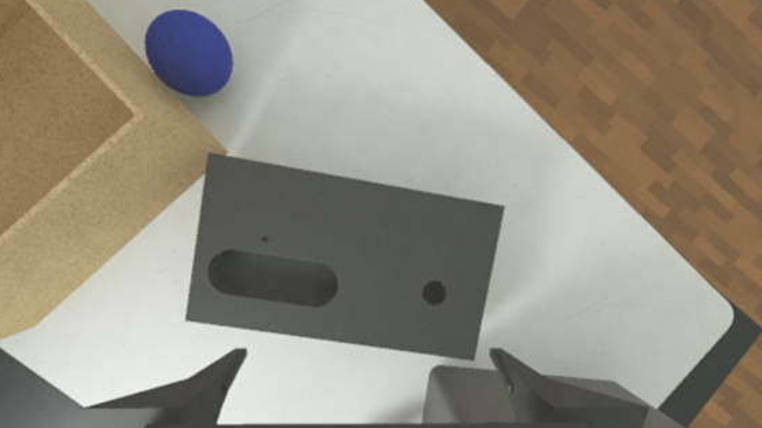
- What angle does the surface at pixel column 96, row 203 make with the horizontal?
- ~90°.
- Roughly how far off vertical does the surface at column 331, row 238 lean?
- ~90°.
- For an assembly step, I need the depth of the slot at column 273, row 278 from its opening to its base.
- ~16 mm.
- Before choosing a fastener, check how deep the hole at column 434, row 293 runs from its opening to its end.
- ~12 mm.
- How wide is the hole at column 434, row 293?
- ~19 mm.
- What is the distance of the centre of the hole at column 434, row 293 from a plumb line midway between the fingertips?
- ~55 mm.
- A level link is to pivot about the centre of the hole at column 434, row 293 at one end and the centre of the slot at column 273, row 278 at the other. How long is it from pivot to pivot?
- ~120 mm.
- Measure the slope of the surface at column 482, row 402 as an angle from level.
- ~90°.
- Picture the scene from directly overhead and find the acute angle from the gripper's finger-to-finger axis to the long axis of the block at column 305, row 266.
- ~9°.
